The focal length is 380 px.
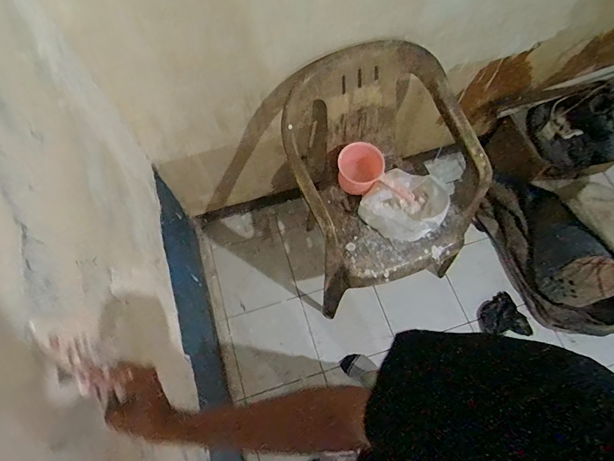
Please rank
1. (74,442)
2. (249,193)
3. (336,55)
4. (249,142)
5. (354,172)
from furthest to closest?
(249,193)
(249,142)
(354,172)
(336,55)
(74,442)

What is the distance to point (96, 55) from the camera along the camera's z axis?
88.9cm

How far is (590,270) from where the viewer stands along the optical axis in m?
1.377

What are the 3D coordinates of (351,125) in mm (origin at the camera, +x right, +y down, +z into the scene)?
(149, -351, 1257)

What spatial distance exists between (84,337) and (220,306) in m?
1.095

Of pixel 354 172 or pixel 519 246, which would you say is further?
pixel 519 246

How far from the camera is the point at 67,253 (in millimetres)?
566

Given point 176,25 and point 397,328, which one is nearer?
point 176,25

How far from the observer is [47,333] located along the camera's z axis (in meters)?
0.442

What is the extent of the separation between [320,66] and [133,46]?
0.482 m

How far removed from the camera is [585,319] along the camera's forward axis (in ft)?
5.078

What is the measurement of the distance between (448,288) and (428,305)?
0.385ft

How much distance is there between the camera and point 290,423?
1.394m

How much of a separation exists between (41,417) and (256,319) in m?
1.193

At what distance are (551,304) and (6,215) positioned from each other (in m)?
1.800

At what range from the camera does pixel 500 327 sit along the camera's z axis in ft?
5.279

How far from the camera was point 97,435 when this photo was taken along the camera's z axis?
19.43 inches

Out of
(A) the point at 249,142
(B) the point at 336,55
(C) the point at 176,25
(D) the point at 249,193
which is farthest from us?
(D) the point at 249,193

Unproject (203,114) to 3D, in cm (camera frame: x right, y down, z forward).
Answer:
(-31.7, -35.4, 115.7)

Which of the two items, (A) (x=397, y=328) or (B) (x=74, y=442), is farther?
(A) (x=397, y=328)

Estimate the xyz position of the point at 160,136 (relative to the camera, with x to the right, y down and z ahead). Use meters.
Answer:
(-0.455, -0.291, 1.171)

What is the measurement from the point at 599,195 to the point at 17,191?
200.2cm

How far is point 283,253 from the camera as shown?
1.699 m
